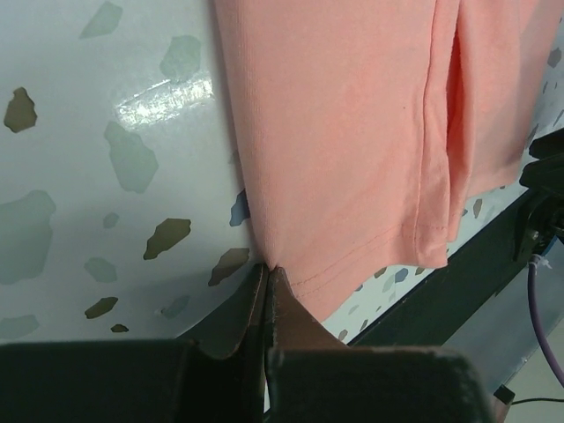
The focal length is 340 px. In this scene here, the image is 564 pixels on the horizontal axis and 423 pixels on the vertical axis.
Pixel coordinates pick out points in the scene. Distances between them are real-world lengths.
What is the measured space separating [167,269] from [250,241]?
1.36 inches

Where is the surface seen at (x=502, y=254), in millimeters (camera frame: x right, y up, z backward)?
(214, -40, -339)

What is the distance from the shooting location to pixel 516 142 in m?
0.24

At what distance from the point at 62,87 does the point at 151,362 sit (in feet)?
0.27

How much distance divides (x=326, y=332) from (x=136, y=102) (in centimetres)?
7.9

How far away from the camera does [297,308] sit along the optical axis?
95mm

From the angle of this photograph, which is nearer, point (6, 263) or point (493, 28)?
point (6, 263)

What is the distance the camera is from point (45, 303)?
10.2 cm

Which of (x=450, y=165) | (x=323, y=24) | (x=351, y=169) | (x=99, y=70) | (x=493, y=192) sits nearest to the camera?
(x=99, y=70)

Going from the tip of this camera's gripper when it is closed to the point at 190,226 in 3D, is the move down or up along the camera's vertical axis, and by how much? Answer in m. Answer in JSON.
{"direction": "up", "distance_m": 0.020}

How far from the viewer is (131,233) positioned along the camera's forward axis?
0.360ft

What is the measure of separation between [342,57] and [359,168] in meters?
0.05

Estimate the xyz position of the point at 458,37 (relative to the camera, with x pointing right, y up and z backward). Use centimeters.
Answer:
(8.1, 8.3, -16.0)

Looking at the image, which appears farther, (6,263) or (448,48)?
(448,48)

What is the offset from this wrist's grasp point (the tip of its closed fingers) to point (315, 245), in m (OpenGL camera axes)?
(0.021, 0.010, -0.008)

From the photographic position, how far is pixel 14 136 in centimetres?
8.2

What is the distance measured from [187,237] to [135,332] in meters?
0.04

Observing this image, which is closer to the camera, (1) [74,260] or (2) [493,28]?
(1) [74,260]

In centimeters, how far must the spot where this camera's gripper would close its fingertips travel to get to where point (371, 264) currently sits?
7.0

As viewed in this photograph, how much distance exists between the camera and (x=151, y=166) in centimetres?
10.5

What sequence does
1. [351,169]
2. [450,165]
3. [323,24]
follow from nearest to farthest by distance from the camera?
[323,24] < [351,169] < [450,165]

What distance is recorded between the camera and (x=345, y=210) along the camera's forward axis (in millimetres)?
160

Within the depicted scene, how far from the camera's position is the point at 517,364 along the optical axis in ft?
2.25

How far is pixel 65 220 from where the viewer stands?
0.317 ft

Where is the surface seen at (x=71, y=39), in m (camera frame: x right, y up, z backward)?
(-0.052, 0.042, -0.081)

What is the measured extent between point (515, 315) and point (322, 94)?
0.52 metres

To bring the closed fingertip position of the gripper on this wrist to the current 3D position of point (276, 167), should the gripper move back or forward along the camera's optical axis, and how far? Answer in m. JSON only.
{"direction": "back", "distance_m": 0.024}
